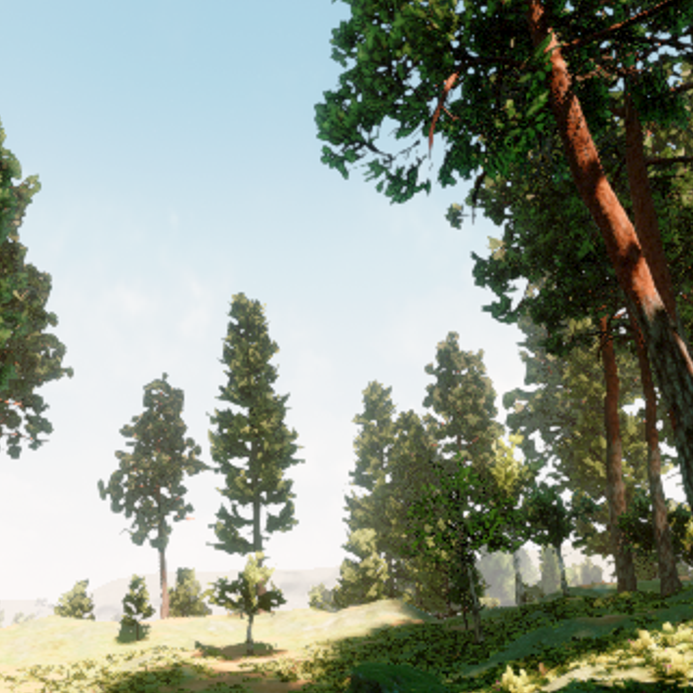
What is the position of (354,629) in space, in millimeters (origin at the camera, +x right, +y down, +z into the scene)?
(387, 16452, 38429)

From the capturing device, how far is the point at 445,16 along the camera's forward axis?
12501mm

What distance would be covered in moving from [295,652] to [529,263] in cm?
2380

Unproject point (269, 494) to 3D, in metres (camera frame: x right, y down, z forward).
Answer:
(-5.73, 11.11, 49.72)

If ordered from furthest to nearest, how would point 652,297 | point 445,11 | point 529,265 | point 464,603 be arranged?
point 529,265 → point 464,603 → point 445,11 → point 652,297

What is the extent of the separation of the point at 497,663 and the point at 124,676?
50.8 feet

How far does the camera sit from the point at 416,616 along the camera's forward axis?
40.7 metres

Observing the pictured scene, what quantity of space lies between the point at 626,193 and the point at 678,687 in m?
25.3

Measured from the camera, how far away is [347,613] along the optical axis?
137ft

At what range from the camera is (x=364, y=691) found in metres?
16.7

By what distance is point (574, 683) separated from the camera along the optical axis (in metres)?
11.3

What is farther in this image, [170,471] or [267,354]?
[170,471]

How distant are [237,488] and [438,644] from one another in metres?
22.3

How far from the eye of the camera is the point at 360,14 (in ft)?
41.4

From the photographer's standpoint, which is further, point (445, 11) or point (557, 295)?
point (557, 295)

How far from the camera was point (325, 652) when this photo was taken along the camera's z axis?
31689 mm

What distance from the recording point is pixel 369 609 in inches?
1630

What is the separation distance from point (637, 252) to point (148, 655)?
3095cm

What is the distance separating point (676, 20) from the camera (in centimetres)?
1551

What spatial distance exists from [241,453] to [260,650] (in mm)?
16379

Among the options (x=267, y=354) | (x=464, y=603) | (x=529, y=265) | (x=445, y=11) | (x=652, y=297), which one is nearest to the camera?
(x=652, y=297)

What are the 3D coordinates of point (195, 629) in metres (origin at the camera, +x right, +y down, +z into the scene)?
(-9.64, 18.13, 41.93)

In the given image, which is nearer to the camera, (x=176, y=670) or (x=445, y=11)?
(x=445, y=11)
